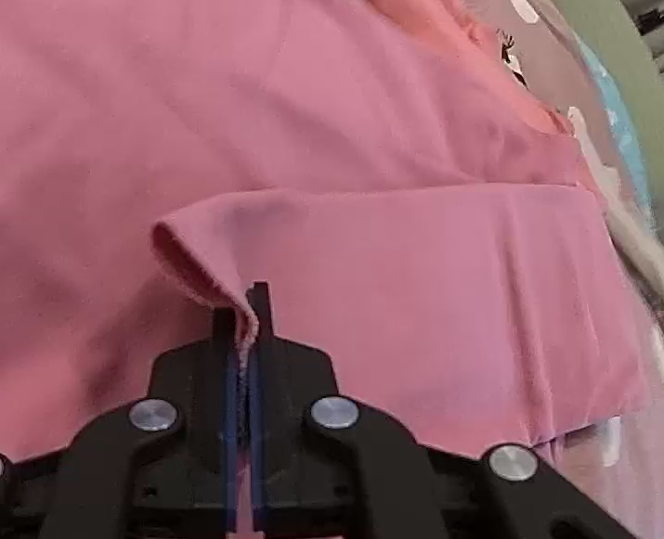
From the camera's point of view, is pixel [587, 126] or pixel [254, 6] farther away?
Pixel [587, 126]
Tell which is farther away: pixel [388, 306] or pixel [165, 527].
Pixel [388, 306]
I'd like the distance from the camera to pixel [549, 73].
65.2cm
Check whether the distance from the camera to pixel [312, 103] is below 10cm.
No
